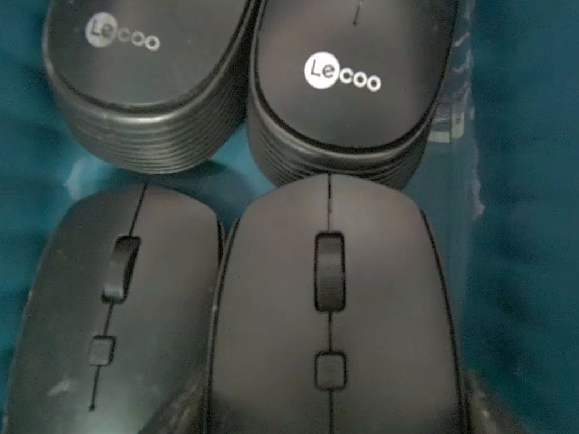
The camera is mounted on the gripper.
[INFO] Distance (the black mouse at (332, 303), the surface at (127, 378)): 0.06 m
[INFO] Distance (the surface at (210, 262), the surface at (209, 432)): 0.05 m
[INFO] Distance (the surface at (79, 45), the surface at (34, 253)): 0.06 m
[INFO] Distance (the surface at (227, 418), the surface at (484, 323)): 0.09 m
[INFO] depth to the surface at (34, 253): 0.12 m
